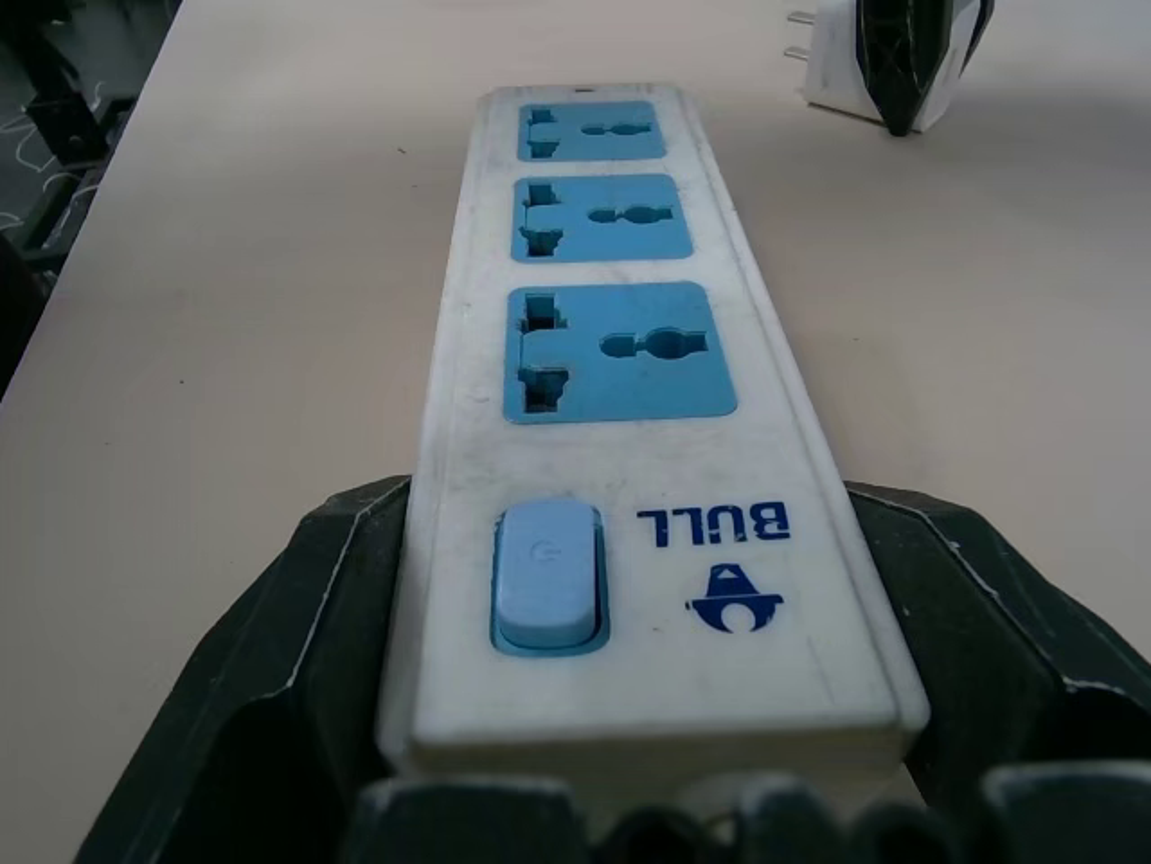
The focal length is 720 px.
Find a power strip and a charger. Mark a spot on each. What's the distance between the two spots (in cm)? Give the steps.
Power strip: pixel (610, 341), depth ≈ 10.6 cm
Charger: pixel (831, 53), depth ≈ 22.1 cm
Difference across the image ≈ 13.0 cm
Depth difference = 22.1 - 10.6 = 11.5 cm
Total distance = sqrt(difference across the image^2 + depth difference^2) = sqrt(13.0^2 + 11.5^2) = 17.4 cm
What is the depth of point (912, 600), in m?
0.071
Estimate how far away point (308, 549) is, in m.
0.068
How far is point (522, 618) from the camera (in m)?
0.069
